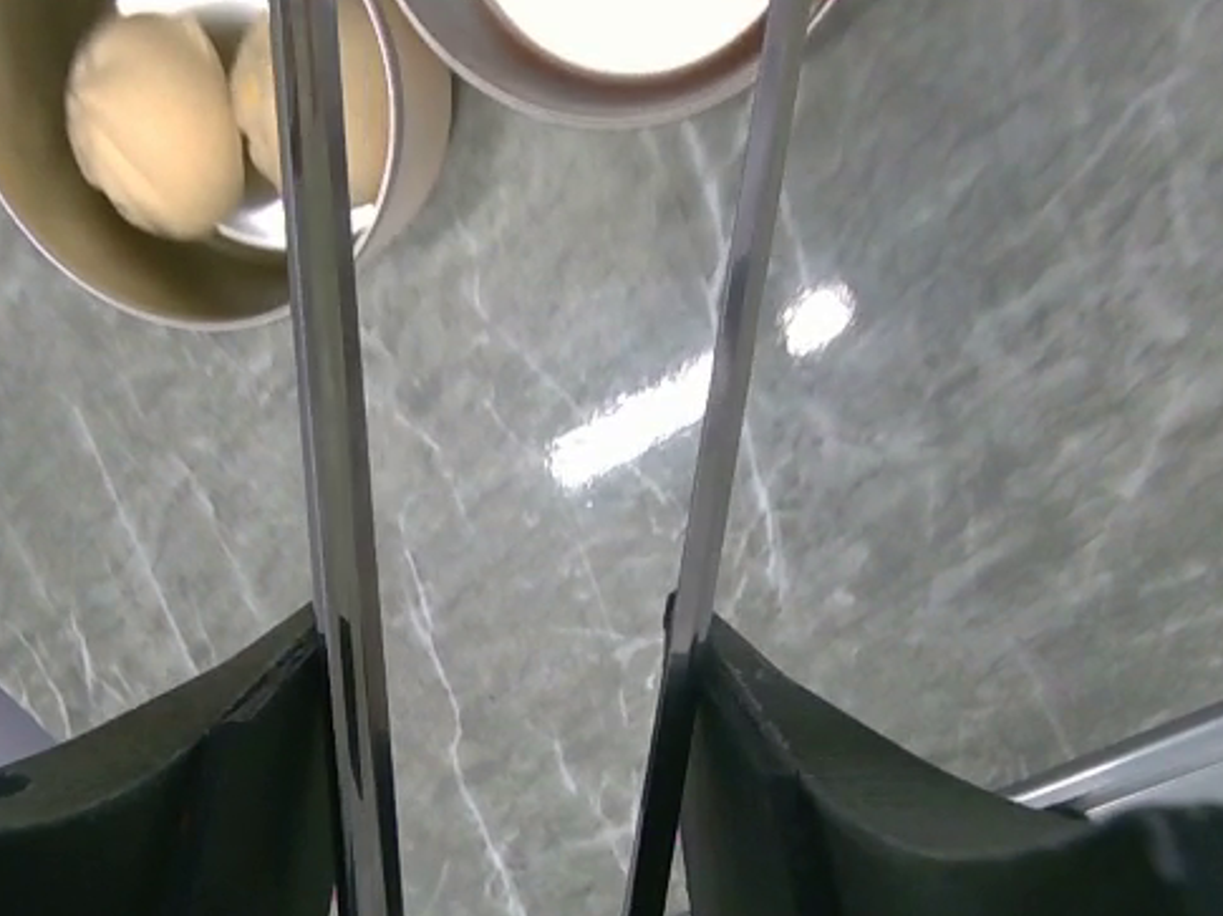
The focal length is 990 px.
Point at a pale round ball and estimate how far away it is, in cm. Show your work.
Position in the image: (152, 135)
Edges: (128, 15), (175, 237)
Apparent size = sqrt((175 - 128)^2 + (237 - 15)^2) = 227 px
Real size: about 5.6 cm
Distance from the camera = focal length * real size / apparent size = 990 * 5.6 / 227 = 24.4 cm
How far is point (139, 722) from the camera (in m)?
0.092
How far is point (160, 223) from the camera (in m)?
0.270
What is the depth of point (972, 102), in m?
0.271
